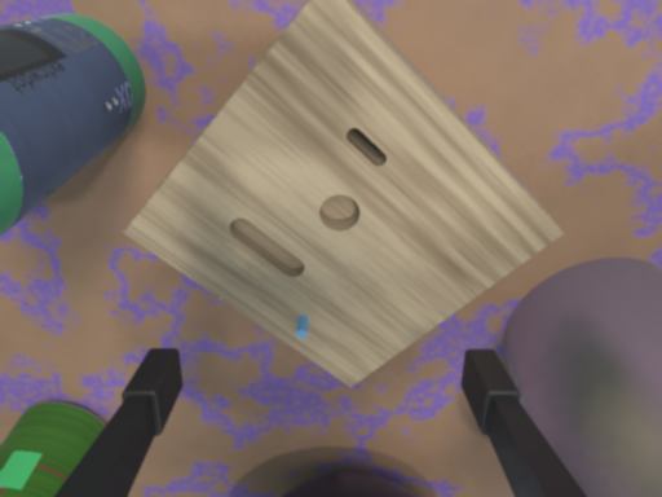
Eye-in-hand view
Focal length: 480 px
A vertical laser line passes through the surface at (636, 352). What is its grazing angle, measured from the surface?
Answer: roughly 2 deg
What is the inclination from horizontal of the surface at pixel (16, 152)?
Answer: roughly 89 deg
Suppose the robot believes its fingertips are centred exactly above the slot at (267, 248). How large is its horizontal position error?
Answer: roughly 2.6 cm
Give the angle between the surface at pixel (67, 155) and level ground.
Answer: roughly 90 deg
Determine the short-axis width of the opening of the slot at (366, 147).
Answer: roughly 0.5 cm
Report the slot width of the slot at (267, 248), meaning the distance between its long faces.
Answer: roughly 0.9 cm
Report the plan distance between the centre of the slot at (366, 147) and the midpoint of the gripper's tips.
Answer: roughly 5.5 cm
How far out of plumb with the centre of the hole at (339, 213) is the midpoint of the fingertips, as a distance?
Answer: roughly 3.0 cm
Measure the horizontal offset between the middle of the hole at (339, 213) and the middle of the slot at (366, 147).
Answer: roughly 2.5 cm
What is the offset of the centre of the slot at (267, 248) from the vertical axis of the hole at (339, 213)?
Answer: roughly 3.0 cm
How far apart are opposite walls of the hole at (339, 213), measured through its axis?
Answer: roughly 1.4 cm
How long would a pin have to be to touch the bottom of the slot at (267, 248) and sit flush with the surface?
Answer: roughly 0.6 cm
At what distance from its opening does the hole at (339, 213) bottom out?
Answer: roughly 0.9 cm
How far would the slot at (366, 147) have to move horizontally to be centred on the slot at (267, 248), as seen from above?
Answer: roughly 5.1 cm
